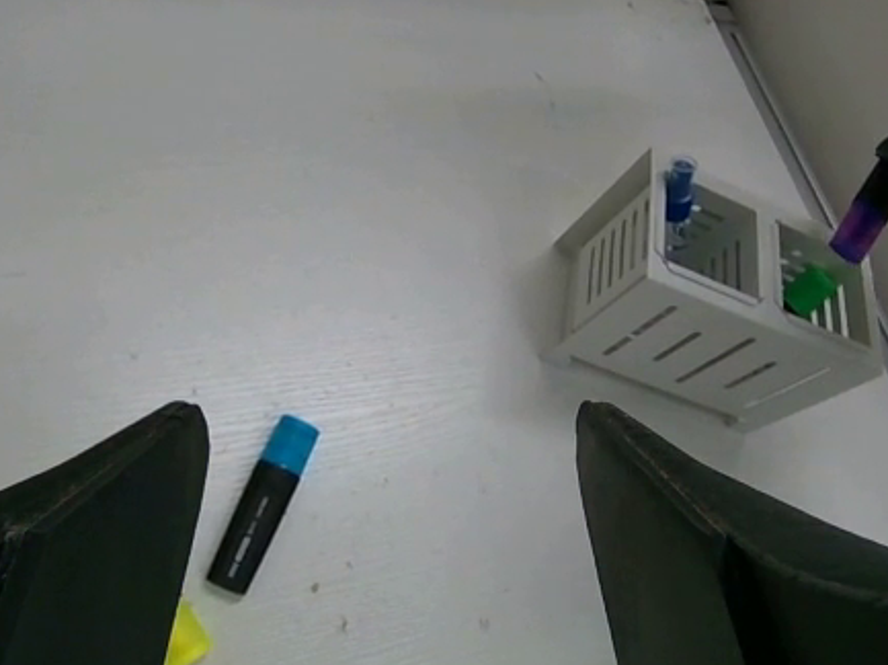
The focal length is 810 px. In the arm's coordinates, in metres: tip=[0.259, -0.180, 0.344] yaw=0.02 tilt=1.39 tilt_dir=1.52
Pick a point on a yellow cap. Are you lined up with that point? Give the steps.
Yellow cap: pixel (189, 645)
Spot straight below the gripper: (179, 637)
Error right in the image ~ 0.005 m
Error up in the image ~ -0.005 m
Image right, in the arm's axes = (cos(yaw), sin(yaw)) = (cos(0.02), sin(0.02)) = (1.000, 0.020)
Image up, in the arm's axes = (-sin(yaw), cos(yaw)) = (-0.020, 1.000)
Move = error right * image right + error up * image up = 0.005 * (1.000, 0.020) + (-0.005) * (-0.020, 1.000) = (0.005, -0.005) m
Goal = tip + move = (0.259, -0.180) + (0.005, -0.005) = (0.264, -0.185) m
Distance to move = sqrt(0.005**2 + (-0.005)**2) = 0.007 m
Lined up (within 0.02 m)? 0.007 < 0.02, so yes
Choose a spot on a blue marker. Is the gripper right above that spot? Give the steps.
Blue marker: pixel (261, 507)
Spot straight below the gripper: (179, 637)
Error right in the image ~ 0.034 m
Error up in the image ~ 0.069 m
Image right, in the arm's axes = (cos(yaw), sin(yaw)) = (cos(0.02), sin(0.02)) = (1.000, 0.020)
Image up, in the arm's axes = (-sin(yaw), cos(yaw)) = (-0.020, 1.000)
Move = error right * image right + error up * image up = 0.034 * (1.000, 0.020) + 0.069 * (-0.020, 1.000) = (0.033, 0.070) m
Goal = tip + move = (0.259, -0.180) + (0.033, 0.070) = (0.292, -0.110) m
Distance to move = sqrt(0.033**2 + 0.070**2) = 0.077 m
Lined up (within 0.02 m)? 0.077 >= 0.02, so no
